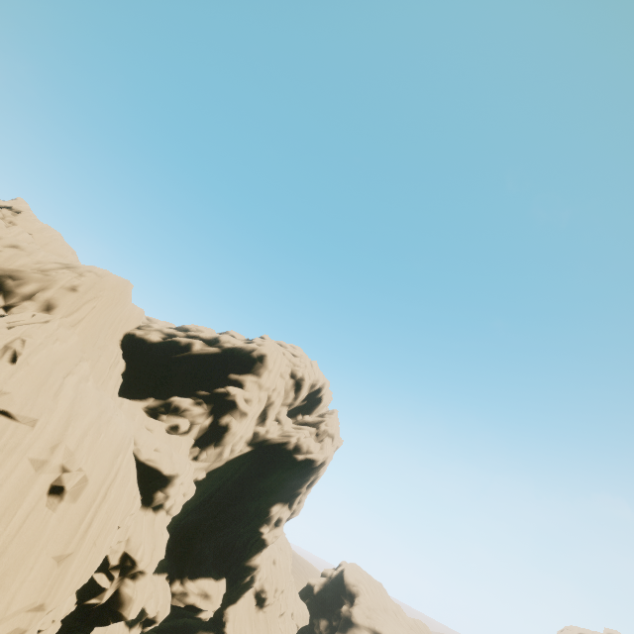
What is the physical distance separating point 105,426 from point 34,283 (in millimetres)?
12387

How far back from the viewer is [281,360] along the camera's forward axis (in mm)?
39688

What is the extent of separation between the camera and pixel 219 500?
36750 mm

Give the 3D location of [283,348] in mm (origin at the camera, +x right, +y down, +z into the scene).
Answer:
(-4662, 4384, 44531)

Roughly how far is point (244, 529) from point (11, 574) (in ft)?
106

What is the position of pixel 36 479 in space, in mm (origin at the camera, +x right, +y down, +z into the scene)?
(-12680, 7358, 14312)

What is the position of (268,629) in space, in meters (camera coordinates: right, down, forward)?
(-6.53, 42.49, 43.09)

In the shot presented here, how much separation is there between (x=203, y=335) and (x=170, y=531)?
2187 centimetres

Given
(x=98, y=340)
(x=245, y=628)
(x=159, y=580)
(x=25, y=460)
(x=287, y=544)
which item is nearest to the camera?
(x=25, y=460)

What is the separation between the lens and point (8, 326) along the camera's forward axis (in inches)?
693

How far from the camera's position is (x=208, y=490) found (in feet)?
116

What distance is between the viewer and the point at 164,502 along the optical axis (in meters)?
25.3

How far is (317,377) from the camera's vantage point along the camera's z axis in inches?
1752

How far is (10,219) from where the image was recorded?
37000mm

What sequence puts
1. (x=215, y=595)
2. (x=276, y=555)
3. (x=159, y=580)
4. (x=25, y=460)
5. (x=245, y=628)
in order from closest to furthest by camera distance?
(x=25, y=460) < (x=159, y=580) < (x=215, y=595) < (x=245, y=628) < (x=276, y=555)

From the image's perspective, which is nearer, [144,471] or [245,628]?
[144,471]

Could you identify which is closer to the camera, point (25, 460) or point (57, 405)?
point (25, 460)

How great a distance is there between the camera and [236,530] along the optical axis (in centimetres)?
3928

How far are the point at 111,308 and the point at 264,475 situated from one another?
25.2m

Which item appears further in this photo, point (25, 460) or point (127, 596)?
point (127, 596)

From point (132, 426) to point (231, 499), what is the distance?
20.2 m

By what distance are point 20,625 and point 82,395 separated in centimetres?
983

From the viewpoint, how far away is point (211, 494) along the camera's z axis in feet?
119
